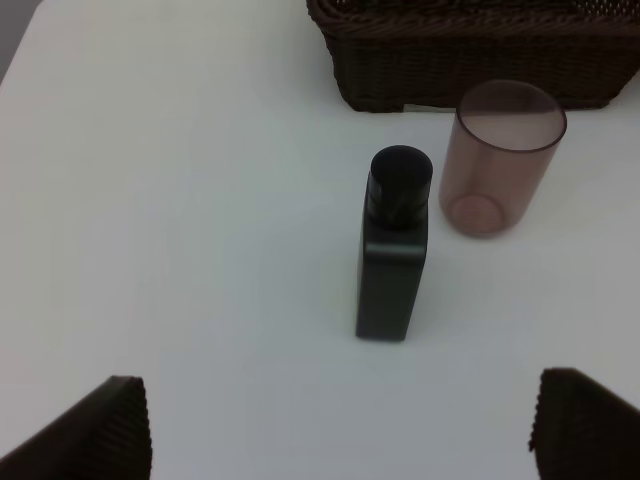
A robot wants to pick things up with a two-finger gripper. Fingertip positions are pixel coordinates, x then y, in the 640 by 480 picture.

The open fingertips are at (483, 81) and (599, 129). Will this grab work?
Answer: No

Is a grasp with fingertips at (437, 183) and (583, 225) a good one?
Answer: No

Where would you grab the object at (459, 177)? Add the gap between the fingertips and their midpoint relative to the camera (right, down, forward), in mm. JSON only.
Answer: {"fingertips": [[434, 129], [569, 168]], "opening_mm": 88, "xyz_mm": [114, -61, 396]}

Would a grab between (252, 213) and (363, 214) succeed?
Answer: No

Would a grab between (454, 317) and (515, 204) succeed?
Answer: No

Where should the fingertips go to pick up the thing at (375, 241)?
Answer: [[343, 215], [448, 220]]

